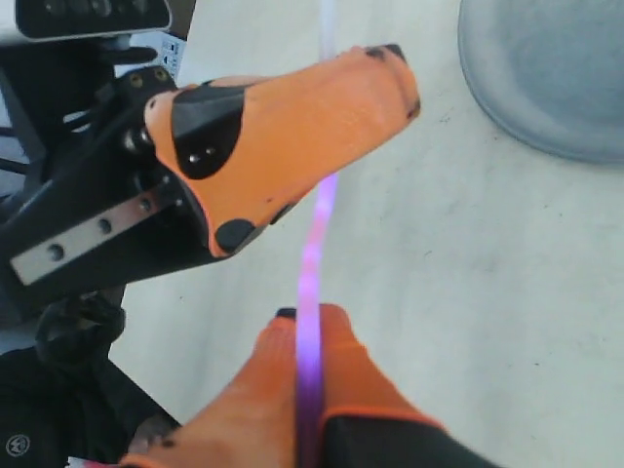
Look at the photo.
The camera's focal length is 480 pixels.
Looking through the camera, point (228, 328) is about 53.7 centimeters away.
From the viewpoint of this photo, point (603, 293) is 25.6 centimeters away.
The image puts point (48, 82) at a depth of 20.9 centimeters.
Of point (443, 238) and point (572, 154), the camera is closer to point (572, 154).
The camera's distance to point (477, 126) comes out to 33.9 centimeters.
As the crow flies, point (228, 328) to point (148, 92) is 38.1 centimeters.
